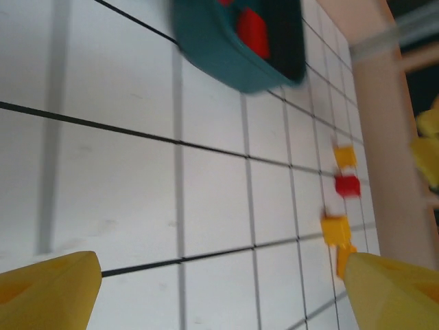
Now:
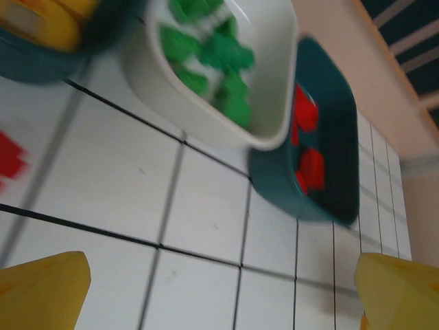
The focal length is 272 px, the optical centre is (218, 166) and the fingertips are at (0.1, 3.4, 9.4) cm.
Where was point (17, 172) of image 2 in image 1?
out of view
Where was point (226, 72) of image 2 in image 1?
out of view
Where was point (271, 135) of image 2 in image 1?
out of view
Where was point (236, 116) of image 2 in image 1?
out of view
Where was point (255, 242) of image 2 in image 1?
[194, 117]
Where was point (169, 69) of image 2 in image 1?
out of view
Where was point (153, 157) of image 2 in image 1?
out of view
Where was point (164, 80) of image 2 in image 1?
out of view
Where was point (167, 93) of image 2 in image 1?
out of view
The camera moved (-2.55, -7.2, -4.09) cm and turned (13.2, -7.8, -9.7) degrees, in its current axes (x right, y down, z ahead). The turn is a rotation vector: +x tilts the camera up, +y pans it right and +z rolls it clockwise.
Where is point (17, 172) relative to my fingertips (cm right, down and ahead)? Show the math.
In image 1: out of view, so can't triangulate
Estimated depth: about 15.0 cm
Right of the camera = (x - centre x) * depth / focal length = (17 - 218) * 15.0 / 272 = -11.1 cm
Down from the camera = (y - centre y) * depth / focal length = (172 - 166) * 15.0 / 272 = 0.3 cm
Offset = (right, down, depth) - fingertips = (-11.1, 0.3, 15.0) - (0.1, 3.4, 9.4) = (-11.2, -3.1, 5.6) cm
If I closed now, would that point be between the fingertips? no
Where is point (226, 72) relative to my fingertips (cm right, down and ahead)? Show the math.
In image 1: out of view, so can't triangulate
Estimated depth: about 31.7 cm
Right of the camera = (x - centre x) * depth / focal length = (226 - 218) * 31.7 / 272 = 0.9 cm
Down from the camera = (y - centre y) * depth / focal length = (72 - 166) * 31.7 / 272 = -11.0 cm
Offset = (right, down, depth) - fingertips = (0.9, -11.0, 31.7) - (0.1, 3.4, 9.4) = (0.8, -14.4, 22.3) cm
If I closed now, would that point be between the fingertips? no
